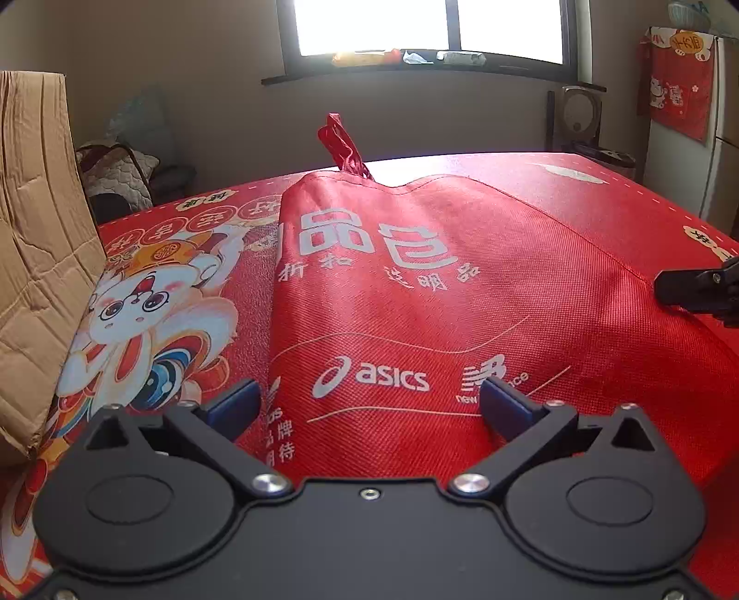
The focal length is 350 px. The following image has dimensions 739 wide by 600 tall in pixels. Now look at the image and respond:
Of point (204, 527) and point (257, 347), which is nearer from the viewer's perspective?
point (204, 527)

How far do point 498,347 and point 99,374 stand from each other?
25.3cm

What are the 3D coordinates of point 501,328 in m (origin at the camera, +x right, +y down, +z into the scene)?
(0.068, 0.013, 0.169)

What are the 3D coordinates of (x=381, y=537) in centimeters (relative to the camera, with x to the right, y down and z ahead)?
(0.2, 3.9, 4.8)

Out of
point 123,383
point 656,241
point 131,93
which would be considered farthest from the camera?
point 131,93

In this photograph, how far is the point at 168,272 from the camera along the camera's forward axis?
0.950 feet

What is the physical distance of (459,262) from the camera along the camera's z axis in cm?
22.3

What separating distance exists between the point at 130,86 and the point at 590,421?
1398mm

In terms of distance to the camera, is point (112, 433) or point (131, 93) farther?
point (131, 93)

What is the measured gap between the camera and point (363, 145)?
117.3 centimetres

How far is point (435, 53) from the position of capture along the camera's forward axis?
107.9 cm

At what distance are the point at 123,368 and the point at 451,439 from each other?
0.21 m

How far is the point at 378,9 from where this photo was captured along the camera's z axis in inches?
38.41

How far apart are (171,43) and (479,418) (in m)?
1.35

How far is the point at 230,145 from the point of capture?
3.439ft

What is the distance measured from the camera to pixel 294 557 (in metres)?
0.04

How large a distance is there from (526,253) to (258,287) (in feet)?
0.63

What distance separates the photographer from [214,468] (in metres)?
0.07

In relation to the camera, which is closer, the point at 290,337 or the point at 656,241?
the point at 290,337

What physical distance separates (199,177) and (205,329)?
1087 millimetres

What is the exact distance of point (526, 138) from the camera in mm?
1265

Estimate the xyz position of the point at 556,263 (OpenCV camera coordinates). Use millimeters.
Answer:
(116, -25, 191)

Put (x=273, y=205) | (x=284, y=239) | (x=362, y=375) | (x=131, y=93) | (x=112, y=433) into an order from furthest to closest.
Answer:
1. (x=131, y=93)
2. (x=273, y=205)
3. (x=284, y=239)
4. (x=362, y=375)
5. (x=112, y=433)
